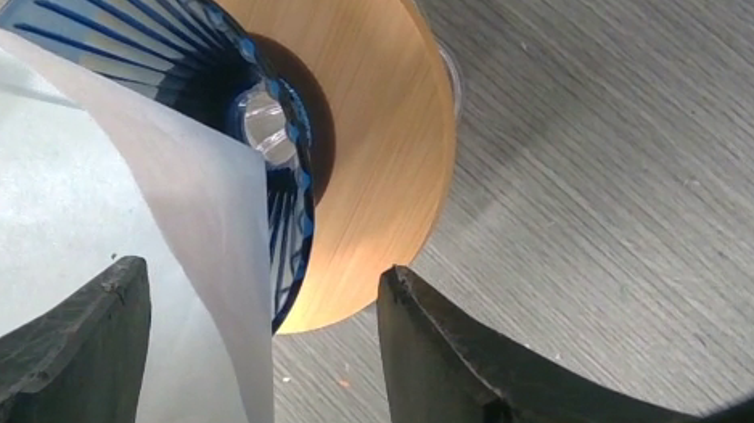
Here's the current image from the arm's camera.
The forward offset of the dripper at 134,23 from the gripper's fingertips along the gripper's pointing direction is 53mm.
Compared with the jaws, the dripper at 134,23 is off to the left.
